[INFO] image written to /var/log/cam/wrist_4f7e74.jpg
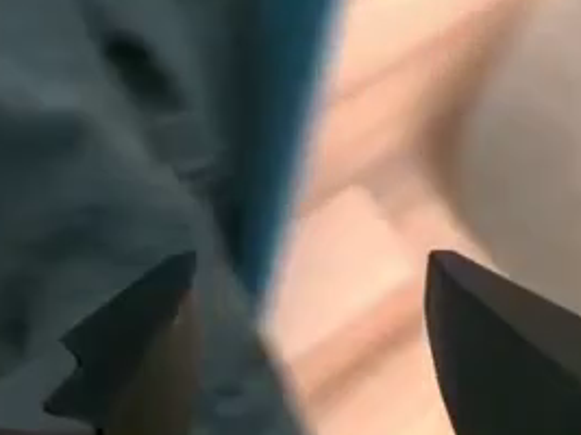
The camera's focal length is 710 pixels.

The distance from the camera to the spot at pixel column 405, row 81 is 11 in.
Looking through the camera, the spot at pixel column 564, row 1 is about 10 in away.
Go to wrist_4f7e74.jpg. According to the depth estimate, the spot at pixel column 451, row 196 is 11 in from the camera.
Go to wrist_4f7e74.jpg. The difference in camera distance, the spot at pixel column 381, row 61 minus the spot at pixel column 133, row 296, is 8 in.
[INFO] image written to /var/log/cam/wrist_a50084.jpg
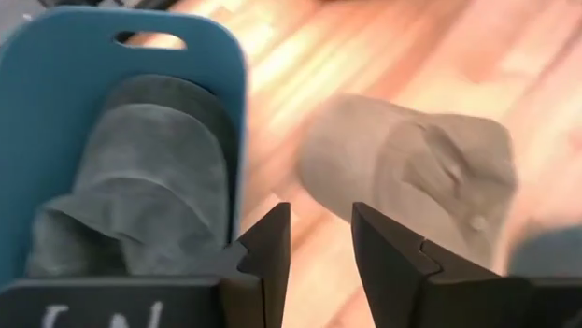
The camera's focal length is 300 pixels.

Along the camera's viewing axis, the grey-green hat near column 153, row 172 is 10 in out.
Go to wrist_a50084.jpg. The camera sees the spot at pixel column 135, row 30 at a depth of 10 in.
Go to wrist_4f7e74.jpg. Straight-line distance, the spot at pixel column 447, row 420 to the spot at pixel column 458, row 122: 5 in.
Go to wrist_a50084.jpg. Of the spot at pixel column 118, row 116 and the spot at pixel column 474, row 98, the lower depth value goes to the spot at pixel column 118, row 116.
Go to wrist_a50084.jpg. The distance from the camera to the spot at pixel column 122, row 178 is 9 in.
